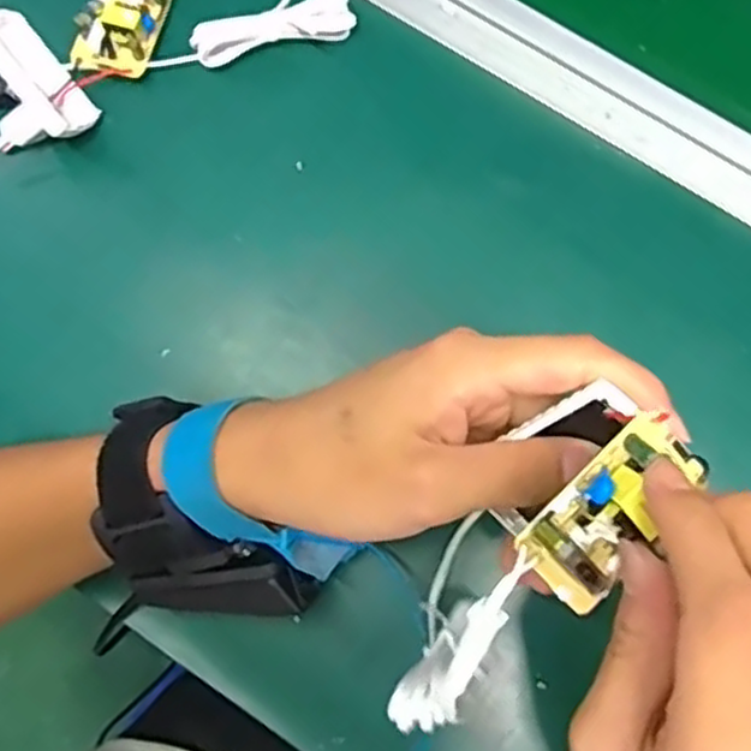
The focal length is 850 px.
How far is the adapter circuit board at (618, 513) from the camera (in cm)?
23.3
